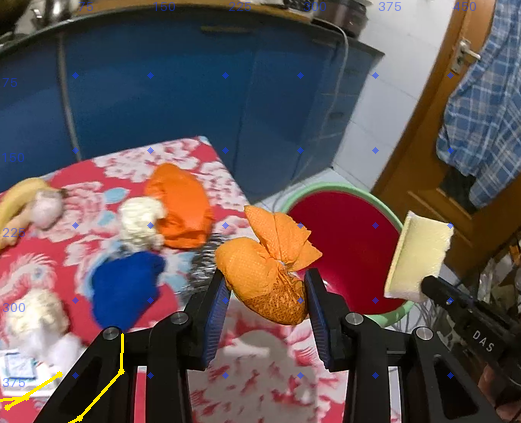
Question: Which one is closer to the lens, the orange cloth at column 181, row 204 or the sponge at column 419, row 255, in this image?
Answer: The sponge.

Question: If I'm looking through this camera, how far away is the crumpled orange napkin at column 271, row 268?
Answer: Around 4.4 inches.

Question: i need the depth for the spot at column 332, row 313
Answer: Around 3.1 inches.

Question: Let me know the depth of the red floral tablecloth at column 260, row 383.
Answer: Around 6.5 inches.

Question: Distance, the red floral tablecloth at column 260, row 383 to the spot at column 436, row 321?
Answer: Around 38.6 inches.

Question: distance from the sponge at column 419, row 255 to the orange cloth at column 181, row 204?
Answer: Around 9.9 inches.

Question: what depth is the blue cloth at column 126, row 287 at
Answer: Around 7.0 inches.

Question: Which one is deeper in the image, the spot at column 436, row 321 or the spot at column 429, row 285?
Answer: The spot at column 436, row 321.

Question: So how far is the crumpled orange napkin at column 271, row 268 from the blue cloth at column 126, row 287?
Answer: Around 5.7 inches.

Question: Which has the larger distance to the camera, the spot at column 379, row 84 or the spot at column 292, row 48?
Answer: The spot at column 379, row 84.

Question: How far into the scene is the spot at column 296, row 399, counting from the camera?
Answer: Around 6.2 inches.

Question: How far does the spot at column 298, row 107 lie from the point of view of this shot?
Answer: Around 31.8 inches.

